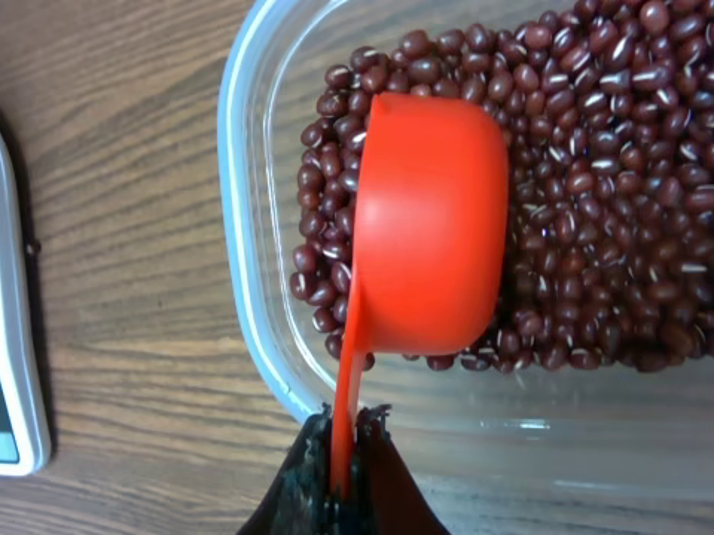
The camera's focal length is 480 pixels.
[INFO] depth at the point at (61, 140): 24.3 centimetres
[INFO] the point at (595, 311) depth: 11.6 centimetres
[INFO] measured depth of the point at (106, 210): 23.1 centimetres
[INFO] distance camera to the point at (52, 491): 25.2 centimetres
